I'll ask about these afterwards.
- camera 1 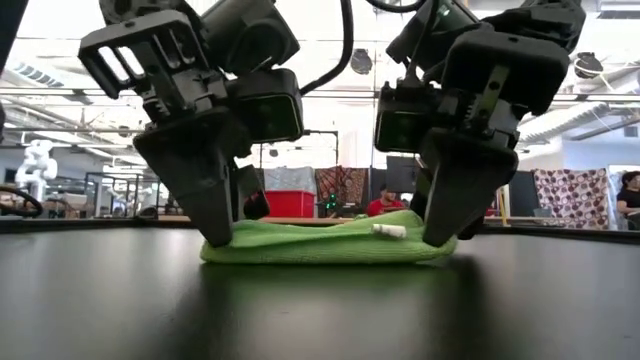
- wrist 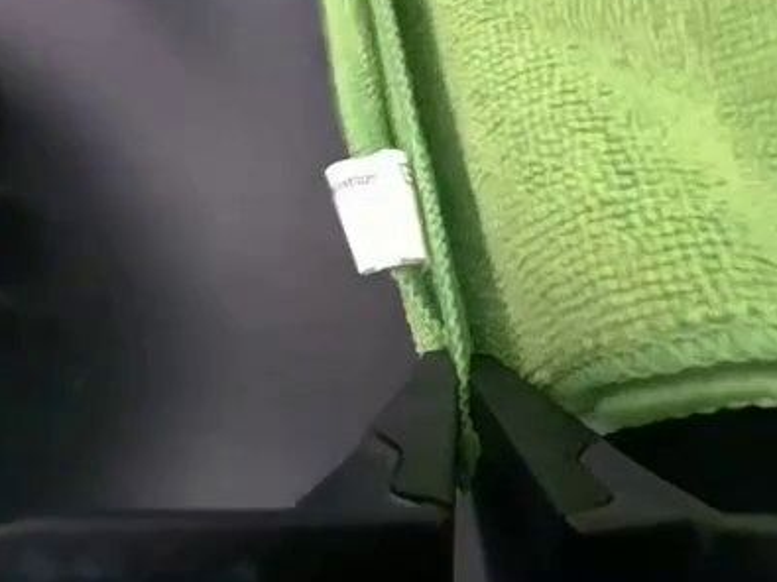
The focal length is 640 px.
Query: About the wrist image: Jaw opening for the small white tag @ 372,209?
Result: Roughly 0.014 metres
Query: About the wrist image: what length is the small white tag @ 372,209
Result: Roughly 0.021 metres
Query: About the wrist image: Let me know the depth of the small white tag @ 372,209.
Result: Roughly 0.115 metres
